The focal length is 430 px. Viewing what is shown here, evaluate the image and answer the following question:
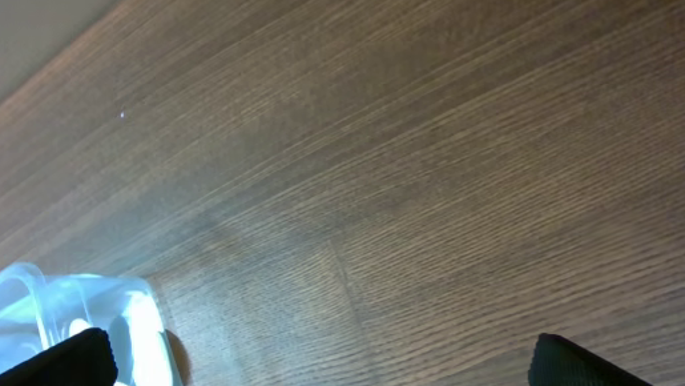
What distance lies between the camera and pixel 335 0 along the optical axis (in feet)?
1.003

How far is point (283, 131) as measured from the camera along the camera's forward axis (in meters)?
0.307

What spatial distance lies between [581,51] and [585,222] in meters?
0.096

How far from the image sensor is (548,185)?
0.244 m

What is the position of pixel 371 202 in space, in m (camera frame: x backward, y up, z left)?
(-0.278, -0.006, -0.018)

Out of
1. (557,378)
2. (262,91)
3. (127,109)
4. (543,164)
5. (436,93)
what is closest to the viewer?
(557,378)

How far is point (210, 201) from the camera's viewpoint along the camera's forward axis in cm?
32.1

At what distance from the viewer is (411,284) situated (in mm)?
262

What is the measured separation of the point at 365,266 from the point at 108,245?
22.5 centimetres

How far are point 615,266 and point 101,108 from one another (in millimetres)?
403

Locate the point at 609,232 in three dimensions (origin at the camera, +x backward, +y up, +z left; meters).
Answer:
(-0.231, -0.021, -0.139)

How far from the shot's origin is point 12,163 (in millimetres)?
413

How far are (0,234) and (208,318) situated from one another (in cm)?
26.2

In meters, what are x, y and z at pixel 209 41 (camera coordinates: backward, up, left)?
(-0.342, 0.121, 0.107)

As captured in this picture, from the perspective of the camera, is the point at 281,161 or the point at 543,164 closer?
the point at 543,164

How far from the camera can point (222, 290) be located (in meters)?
0.308

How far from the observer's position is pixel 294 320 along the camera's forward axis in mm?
285

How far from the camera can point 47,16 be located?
373mm

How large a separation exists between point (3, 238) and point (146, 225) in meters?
0.186

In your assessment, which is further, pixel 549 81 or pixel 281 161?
pixel 281 161

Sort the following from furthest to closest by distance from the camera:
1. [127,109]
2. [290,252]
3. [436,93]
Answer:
[127,109] → [290,252] → [436,93]

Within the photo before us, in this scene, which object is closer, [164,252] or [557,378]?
[557,378]

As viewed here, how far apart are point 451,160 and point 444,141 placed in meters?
0.012
